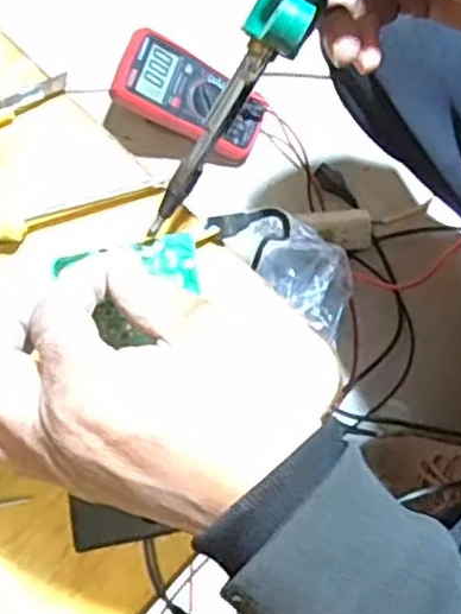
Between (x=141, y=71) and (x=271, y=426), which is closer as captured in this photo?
(x=271, y=426)

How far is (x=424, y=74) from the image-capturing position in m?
0.565

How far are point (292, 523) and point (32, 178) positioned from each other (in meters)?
0.239

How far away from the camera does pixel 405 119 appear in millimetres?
597

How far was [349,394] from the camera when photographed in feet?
2.961

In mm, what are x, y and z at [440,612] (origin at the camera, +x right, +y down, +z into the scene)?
(68, 98, 259)

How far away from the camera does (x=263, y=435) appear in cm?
28.2

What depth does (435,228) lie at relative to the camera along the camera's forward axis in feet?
2.995

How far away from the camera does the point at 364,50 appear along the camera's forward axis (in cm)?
32.4

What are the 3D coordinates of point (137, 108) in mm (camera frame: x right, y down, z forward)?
(-104, -226, 888)

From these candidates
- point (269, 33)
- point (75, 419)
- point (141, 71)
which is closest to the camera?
point (75, 419)

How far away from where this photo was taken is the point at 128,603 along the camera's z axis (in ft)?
1.237

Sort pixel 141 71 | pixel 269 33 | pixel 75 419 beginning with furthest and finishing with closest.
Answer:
pixel 141 71, pixel 269 33, pixel 75 419

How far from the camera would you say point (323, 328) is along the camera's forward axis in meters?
0.844

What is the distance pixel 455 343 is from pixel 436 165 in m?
0.383

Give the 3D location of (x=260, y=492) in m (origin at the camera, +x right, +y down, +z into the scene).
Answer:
(0.011, 0.060, 0.267)

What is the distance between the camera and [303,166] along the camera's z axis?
0.944 m

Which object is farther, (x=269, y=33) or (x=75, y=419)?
(x=269, y=33)

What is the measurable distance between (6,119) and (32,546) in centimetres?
20.9

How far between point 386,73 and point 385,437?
42.5 centimetres

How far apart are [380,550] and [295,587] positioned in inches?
1.17

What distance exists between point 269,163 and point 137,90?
0.625ft
